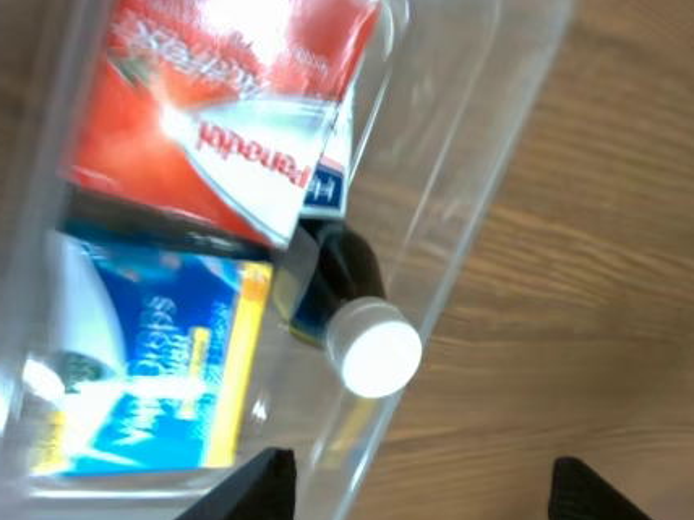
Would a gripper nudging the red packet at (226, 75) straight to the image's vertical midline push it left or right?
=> right
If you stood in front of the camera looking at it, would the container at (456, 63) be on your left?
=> yes
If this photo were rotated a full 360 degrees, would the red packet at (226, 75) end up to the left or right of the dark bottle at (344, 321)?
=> left
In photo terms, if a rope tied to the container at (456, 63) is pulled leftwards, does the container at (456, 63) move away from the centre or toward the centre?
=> toward the centre
